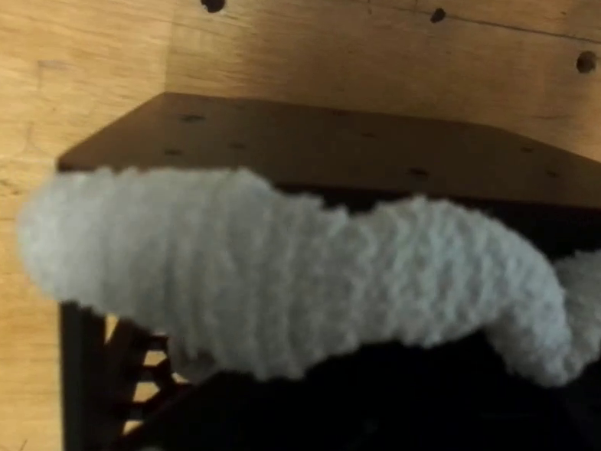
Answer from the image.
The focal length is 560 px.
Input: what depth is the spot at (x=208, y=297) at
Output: 8.1 centimetres.
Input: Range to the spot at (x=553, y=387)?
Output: 9.2 centimetres.
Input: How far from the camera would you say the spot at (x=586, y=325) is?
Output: 9.8 centimetres.
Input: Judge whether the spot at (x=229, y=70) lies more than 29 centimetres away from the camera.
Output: Nope.
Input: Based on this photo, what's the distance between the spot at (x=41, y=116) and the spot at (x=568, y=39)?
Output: 21.7 centimetres.
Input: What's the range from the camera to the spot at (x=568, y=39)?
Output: 23.1 centimetres.
